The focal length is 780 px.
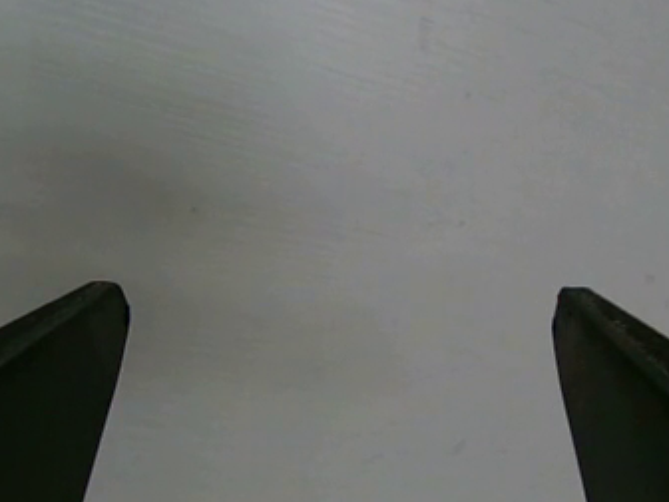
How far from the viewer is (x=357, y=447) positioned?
0.362 m

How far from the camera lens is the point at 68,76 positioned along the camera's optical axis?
0.905ft

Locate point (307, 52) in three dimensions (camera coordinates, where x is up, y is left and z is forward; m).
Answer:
(0.074, 0.010, 0.291)

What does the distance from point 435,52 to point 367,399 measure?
0.508ft

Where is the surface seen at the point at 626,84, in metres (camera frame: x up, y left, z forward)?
(0.071, -0.124, 0.324)

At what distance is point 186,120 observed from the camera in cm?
29.0

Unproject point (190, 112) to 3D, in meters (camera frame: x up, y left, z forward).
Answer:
(0.051, 0.053, 0.289)

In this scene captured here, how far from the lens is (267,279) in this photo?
32.1 centimetres

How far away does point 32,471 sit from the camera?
11.5cm

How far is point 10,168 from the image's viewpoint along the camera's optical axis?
283 mm

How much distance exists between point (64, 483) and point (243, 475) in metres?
0.235

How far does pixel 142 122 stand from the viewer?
0.942ft

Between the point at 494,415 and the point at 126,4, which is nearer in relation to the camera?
the point at 126,4

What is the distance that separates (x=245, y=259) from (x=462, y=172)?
96 millimetres

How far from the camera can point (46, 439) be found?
119 mm

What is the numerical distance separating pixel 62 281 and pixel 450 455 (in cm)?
19.6

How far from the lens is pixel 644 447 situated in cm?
10.3

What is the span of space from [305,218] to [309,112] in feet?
0.141

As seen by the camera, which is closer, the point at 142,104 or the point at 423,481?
the point at 142,104

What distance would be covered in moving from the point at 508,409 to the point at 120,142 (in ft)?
0.710

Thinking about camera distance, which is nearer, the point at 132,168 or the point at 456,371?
the point at 132,168
